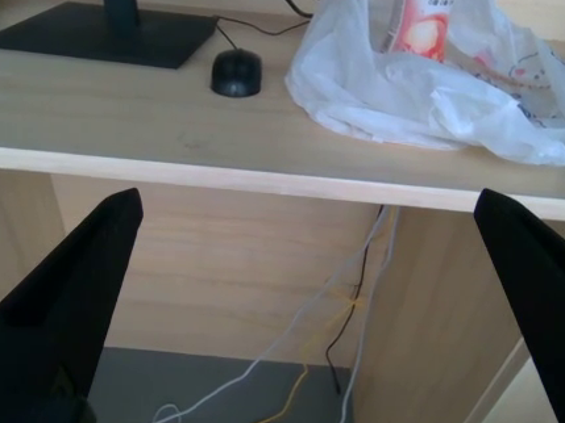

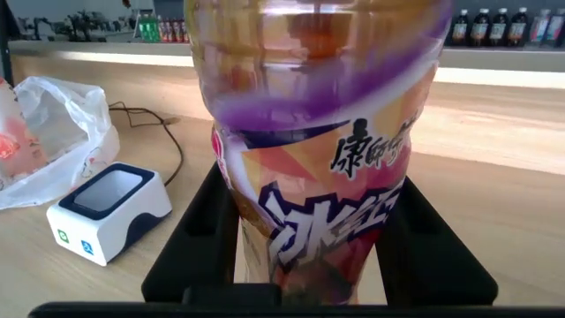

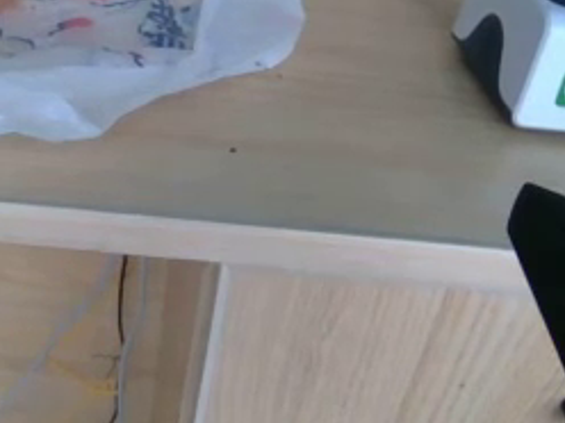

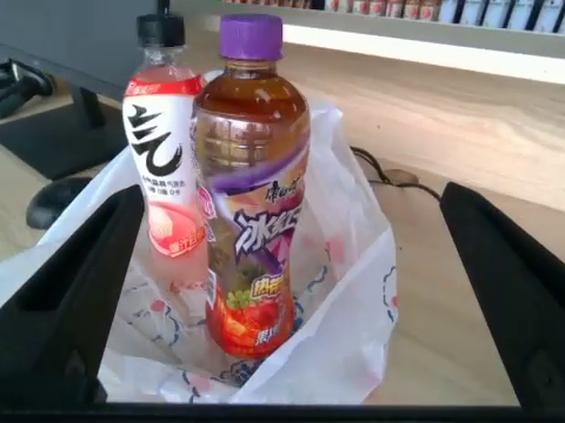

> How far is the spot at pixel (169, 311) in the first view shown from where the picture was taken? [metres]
1.109
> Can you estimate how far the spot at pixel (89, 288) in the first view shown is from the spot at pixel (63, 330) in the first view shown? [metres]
0.014
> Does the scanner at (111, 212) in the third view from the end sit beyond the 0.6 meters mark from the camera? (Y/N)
N
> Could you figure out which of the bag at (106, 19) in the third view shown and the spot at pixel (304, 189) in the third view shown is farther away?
bag at (106, 19) in the third view shown
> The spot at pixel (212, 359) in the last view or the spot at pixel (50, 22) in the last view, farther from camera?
spot at pixel (50, 22) in the last view
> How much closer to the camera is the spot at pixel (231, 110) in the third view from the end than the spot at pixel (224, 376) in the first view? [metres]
1.073
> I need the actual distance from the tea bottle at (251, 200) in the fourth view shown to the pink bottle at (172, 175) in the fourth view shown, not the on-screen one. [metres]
0.099
